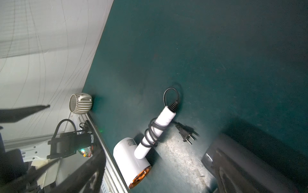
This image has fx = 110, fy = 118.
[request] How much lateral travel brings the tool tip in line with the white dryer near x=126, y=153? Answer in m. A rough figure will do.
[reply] left 0.10 meters
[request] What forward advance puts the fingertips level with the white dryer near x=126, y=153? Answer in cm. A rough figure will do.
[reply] 15 centimeters
